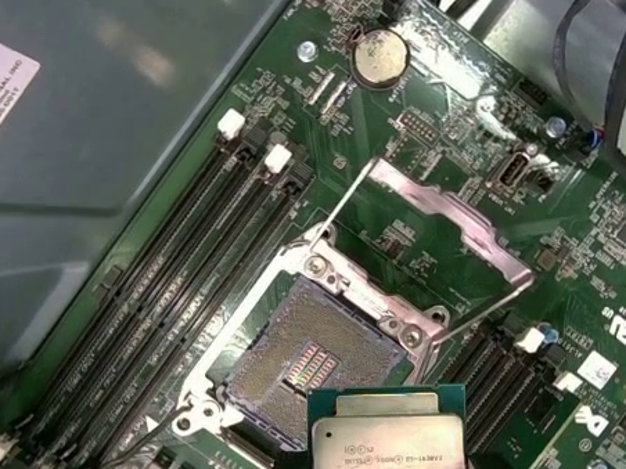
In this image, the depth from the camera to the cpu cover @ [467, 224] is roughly 207 mm.
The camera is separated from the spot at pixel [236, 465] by 218 mm.
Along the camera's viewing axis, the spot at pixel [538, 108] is 209 mm out.
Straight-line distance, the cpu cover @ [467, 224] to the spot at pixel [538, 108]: 54 mm.
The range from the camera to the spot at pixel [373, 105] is 212 mm.
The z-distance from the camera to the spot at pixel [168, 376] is 218 mm.
